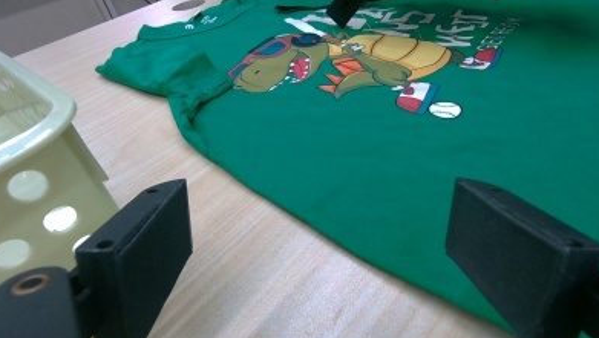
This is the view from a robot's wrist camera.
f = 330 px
- the spot at pixel (474, 68) vs the spot at pixel (51, 155), which is further away
- The spot at pixel (474, 68).
- Which object, the spot at pixel (351, 141) or the spot at pixel (98, 309), has more distance to the camera?
- The spot at pixel (351, 141).
- Please report the distance between the lens and the spot at pixel (5, 9). (Unit: meters)
- 1.198 m.
- How far does the spot at pixel (575, 289) lie from the point of view of this shot in meters?
- 0.064 m.
